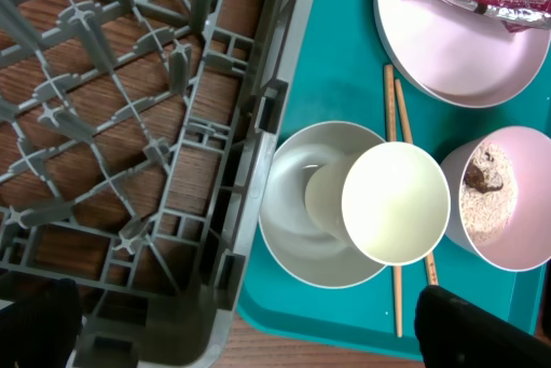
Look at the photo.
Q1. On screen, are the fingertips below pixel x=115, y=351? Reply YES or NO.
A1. NO.

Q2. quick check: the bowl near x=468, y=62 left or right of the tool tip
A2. The bowl near x=468, y=62? right.

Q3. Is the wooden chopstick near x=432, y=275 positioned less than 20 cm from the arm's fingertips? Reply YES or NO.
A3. NO.

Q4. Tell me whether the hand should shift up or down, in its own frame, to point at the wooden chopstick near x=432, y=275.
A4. The gripper should go down.

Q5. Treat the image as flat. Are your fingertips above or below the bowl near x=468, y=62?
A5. The fingertips appear below the bowl near x=468, y=62 in the image.

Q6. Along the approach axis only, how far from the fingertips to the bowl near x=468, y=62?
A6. Close to 27.4 cm.

